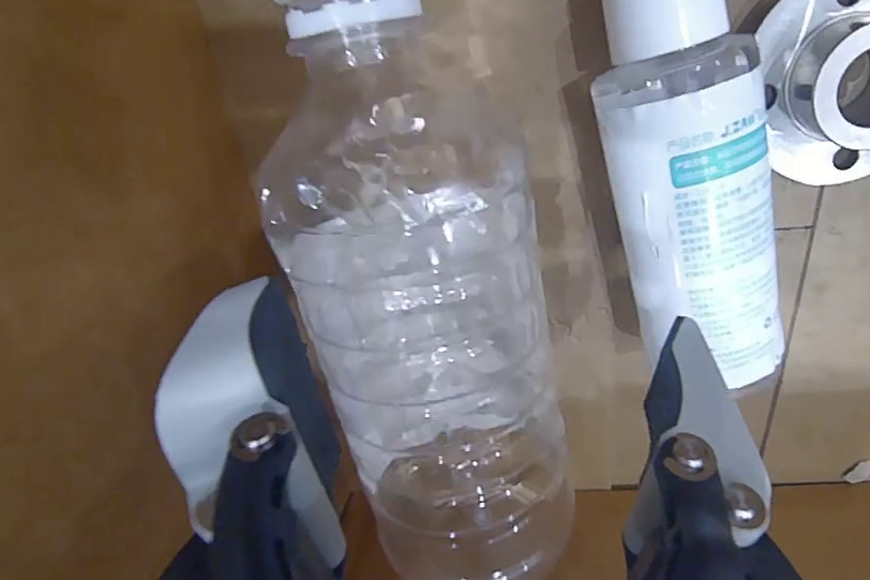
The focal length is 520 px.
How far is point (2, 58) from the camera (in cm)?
8.6
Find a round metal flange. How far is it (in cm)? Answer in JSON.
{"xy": [861, 44], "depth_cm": 11.4}
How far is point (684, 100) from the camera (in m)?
0.11
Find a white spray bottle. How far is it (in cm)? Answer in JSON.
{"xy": [680, 95], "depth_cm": 11.2}
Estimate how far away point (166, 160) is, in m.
0.13
